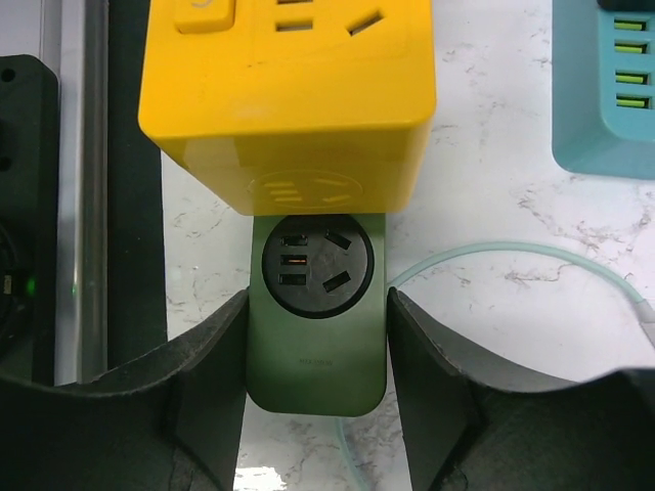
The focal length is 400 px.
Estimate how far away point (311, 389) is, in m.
0.125
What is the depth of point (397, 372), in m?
0.129
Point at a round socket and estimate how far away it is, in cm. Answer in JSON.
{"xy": [317, 260], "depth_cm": 13.1}
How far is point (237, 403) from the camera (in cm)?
12.1
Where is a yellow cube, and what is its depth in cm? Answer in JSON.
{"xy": [294, 104], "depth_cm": 7.7}
